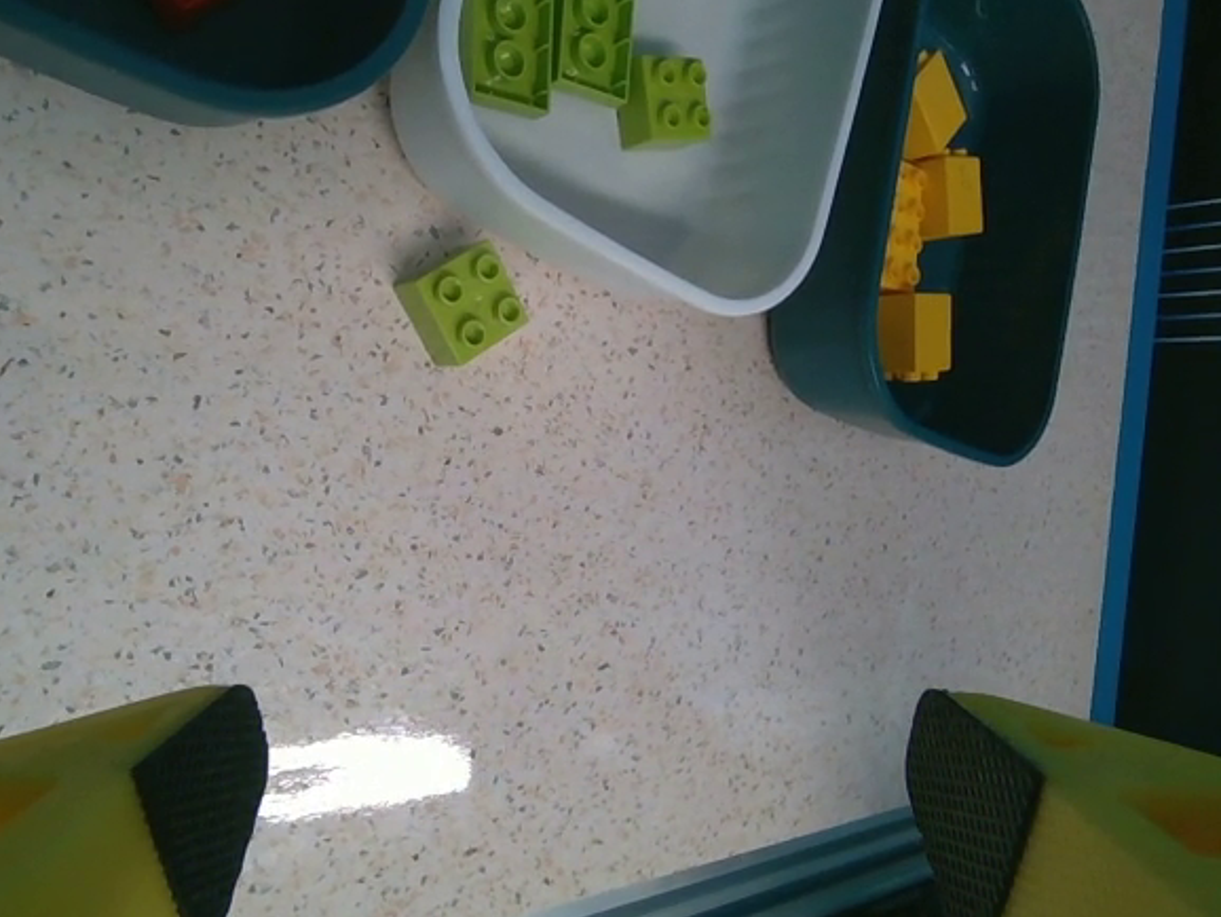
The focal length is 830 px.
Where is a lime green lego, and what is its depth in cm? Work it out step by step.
Location: (463, 305)
Edge pixels: (417, 330), (512, 283)
Span in pixels = √((512 − 417)² + (330 − 283)²) = 106 px
Real span ≈ 3.6 cm
Distance = focal length × real span / span in pixels = 830 × 3.6 / 106 = 28.2 cm
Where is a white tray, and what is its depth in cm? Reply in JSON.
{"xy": [712, 225], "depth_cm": 33.6}
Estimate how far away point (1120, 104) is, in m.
0.595
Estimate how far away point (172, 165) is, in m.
0.236
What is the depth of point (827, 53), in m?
0.323
